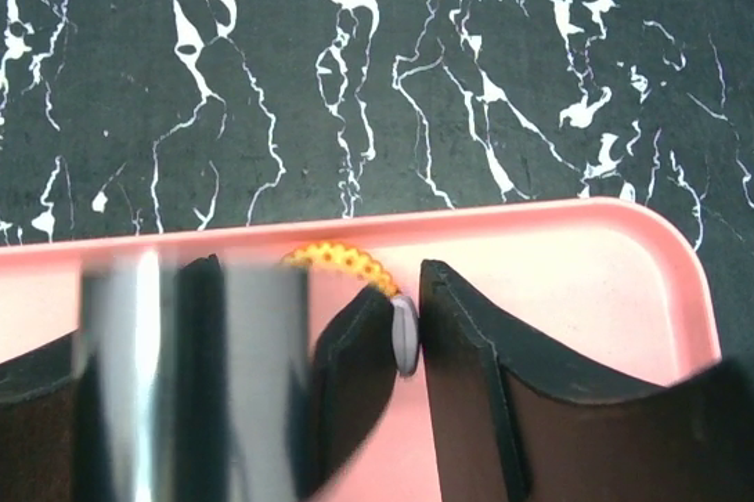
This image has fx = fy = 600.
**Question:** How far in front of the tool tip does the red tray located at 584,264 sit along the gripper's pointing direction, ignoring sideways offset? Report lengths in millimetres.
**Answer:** The remaining forward travel before the fingers are even with the red tray located at 584,264 is 35 mm.

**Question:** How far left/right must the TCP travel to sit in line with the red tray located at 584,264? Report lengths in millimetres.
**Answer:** The horizontal offset in the image from the tool tip to the red tray located at 584,264 is 92 mm to the right.

